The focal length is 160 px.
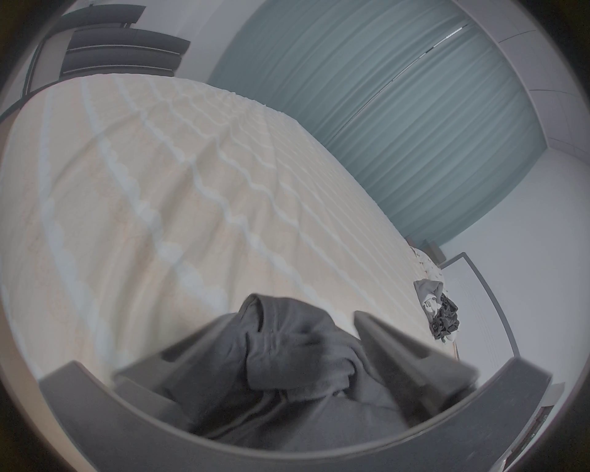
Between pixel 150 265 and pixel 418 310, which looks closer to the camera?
pixel 150 265

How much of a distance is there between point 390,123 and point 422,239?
4.222 feet

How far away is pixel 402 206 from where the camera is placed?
4.784 feet

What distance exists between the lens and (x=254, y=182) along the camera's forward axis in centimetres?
22.9

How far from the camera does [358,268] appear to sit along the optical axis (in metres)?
0.299

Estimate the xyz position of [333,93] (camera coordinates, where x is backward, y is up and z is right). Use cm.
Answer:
(-112.2, 130.3, 35.1)

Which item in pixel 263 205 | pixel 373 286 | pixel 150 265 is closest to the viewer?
pixel 150 265

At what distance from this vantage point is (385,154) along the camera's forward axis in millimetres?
1271

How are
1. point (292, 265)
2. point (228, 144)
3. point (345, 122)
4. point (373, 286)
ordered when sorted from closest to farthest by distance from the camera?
point (292, 265), point (228, 144), point (373, 286), point (345, 122)

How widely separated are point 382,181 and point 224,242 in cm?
166.5

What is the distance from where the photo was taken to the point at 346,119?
1223 mm

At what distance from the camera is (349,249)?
32.2 centimetres

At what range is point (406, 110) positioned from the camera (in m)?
0.983

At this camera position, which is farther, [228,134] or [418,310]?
[418,310]

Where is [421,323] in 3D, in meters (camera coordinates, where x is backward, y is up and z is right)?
(-0.415, -0.301, 0.436)

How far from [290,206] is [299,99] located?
1608mm

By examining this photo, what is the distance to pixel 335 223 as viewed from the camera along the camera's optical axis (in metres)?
0.346

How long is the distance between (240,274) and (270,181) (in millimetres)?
179

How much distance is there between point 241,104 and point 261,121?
0.113m

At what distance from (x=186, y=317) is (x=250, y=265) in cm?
7.4

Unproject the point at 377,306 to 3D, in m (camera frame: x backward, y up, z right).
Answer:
(-0.270, -0.135, 0.159)

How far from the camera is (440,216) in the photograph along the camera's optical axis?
1321mm

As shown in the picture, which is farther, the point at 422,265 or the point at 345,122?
the point at 345,122
